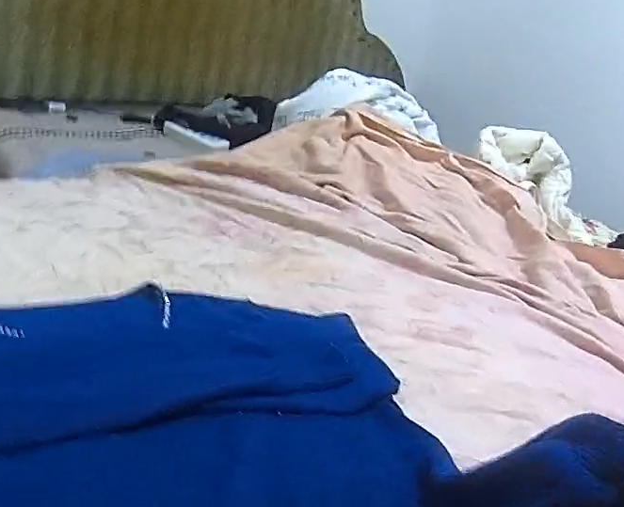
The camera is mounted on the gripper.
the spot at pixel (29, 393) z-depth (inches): 16.8
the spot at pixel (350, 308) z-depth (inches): 27.8
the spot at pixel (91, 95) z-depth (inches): 68.8
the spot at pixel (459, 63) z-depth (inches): 102.4
